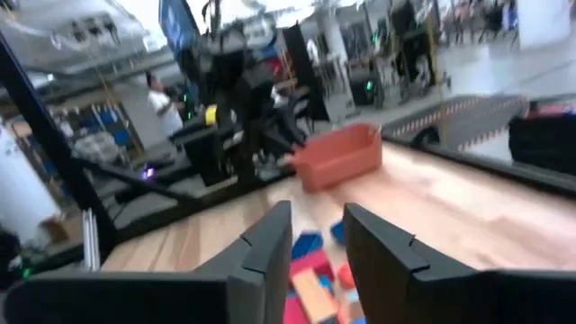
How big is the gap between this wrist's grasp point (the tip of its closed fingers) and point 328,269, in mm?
263

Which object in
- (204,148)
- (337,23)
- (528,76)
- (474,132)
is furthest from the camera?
(337,23)

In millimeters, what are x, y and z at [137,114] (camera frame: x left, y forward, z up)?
(2210, 4120, 708)

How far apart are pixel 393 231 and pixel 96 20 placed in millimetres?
4929

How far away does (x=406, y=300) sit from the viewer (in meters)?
0.060

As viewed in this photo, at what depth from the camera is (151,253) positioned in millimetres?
596

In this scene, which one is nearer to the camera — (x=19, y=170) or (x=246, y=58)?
(x=246, y=58)

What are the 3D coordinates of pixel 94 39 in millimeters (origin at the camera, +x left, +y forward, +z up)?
(2631, 3834, 1668)

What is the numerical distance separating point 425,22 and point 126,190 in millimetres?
4705

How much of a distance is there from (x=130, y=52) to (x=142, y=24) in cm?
40.2

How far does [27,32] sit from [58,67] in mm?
501

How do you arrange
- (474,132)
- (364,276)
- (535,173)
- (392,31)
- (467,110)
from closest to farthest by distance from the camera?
1. (364,276)
2. (535,173)
3. (474,132)
4. (467,110)
5. (392,31)

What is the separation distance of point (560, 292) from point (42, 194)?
5295 mm

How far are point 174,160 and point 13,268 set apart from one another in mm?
534

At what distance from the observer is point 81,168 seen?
639mm

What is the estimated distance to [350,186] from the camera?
0.589 m

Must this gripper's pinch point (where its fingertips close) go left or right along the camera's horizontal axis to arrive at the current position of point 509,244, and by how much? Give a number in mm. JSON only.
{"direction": "right", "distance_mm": 231}

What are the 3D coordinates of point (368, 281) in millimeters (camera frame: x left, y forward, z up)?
(-21, 80, -32)

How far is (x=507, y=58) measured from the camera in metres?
4.820

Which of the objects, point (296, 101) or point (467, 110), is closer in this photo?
point (296, 101)

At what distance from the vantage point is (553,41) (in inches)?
172.80

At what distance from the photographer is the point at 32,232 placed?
12.390ft

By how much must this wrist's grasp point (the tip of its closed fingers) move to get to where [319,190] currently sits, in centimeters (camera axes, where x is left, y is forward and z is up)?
(-4.6, 51.5, -3.6)

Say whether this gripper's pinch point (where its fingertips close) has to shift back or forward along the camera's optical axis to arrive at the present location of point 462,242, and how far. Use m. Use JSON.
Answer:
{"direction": "forward", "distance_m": 0.239}

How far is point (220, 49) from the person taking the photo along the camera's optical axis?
457 millimetres

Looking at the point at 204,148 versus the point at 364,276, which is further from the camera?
the point at 204,148

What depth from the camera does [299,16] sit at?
4.710 m
